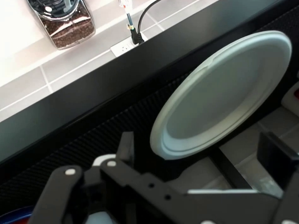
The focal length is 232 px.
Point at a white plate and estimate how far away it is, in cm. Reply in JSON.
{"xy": [221, 95], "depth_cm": 29.8}
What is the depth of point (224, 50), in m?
0.229
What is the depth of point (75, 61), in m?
0.761
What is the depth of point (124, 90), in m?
0.221
